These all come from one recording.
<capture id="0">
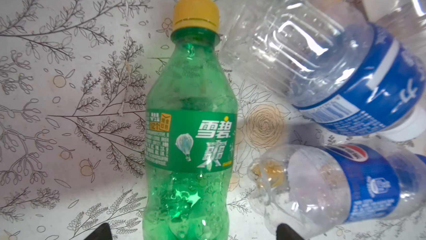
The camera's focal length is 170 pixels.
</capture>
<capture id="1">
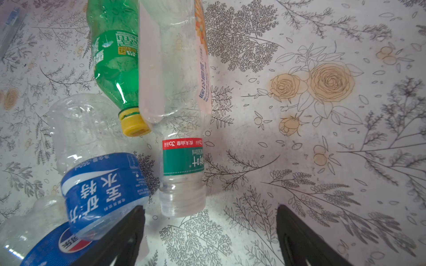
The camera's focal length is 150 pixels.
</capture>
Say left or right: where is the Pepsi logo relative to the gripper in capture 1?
left
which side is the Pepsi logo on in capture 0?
right
